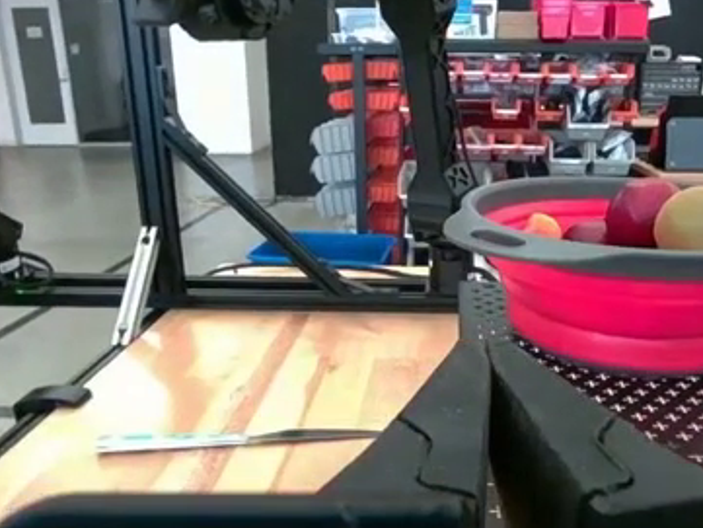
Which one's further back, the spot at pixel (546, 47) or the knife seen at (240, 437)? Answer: the spot at pixel (546, 47)
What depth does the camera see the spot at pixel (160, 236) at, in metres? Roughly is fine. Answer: 0.8 metres
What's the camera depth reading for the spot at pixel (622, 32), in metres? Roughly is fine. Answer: 2.1 metres
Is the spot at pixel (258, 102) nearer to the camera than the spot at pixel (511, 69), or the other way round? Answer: the spot at pixel (511, 69)
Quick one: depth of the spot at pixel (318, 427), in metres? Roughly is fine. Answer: 0.5 metres
